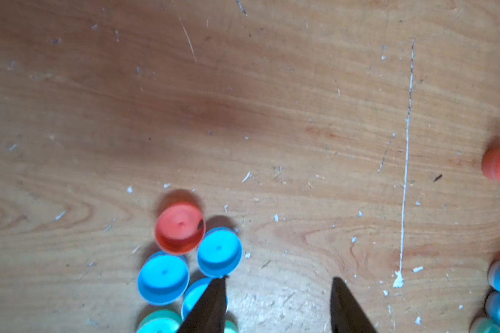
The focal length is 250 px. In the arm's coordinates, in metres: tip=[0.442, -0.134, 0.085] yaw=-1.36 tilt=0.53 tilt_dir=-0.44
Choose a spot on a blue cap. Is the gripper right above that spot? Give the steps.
Blue cap: pixel (220, 248)
Where the gripper would land: (240, 229)
Offset right in the image ≈ -0.013 m
Offset up in the image ≈ -0.007 m
Image right, in the arm's axes = (cos(yaw), sin(yaw)) = (cos(-1.36), sin(-1.36)) = (0.209, -0.978)
Image up, in the arm's axes = (-sin(yaw), cos(yaw)) = (0.978, 0.209)
Move = offset right × image right + offset up × image up = -0.013 × (0.209, -0.978) + (-0.007) × (0.978, 0.209) = (-0.010, 0.011) m
Goal = tip + move = (0.442, -0.134) + (-0.010, 0.011) = (0.432, -0.123) m
Length of the move = √((-0.010)² + 0.011²) = 0.015 m
Lined up (within 0.02 m)? 0.015 < 0.02, so yes
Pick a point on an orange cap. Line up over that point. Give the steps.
Orange cap: pixel (178, 234)
Where the gripper would land: (240, 229)
Offset right in the image ≈ -0.036 m
Offset up in the image ≈ 0.003 m
Image right, in the arm's axes = (cos(yaw), sin(yaw)) = (cos(-1.36), sin(-1.36)) = (0.209, -0.978)
Image up, in the arm's axes = (-sin(yaw), cos(yaw)) = (0.978, 0.209)
Move = offset right × image right + offset up × image up = -0.036 × (0.209, -0.978) + 0.003 × (0.978, 0.209) = (-0.005, 0.036) m
Goal = tip + move = (0.442, -0.134) + (-0.005, 0.036) = (0.437, -0.098) m
Length of the move = √((-0.005)² + 0.036²) = 0.036 m
Lined up to begin with (within 0.02 m)? 0.036 ≥ 0.02, so no
